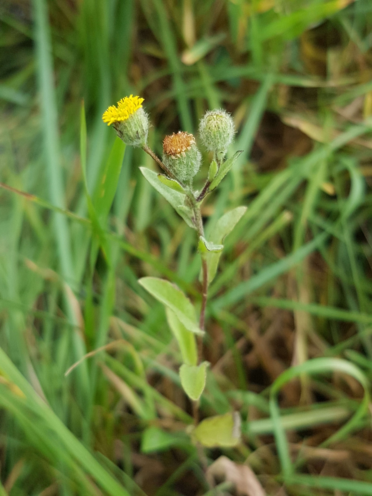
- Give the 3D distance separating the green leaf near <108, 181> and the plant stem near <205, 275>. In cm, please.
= 3.6
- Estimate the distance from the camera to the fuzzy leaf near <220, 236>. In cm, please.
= 13.2
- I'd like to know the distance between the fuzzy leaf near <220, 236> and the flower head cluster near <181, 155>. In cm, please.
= 2.2
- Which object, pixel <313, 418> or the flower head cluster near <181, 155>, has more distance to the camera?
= pixel <313, 418>
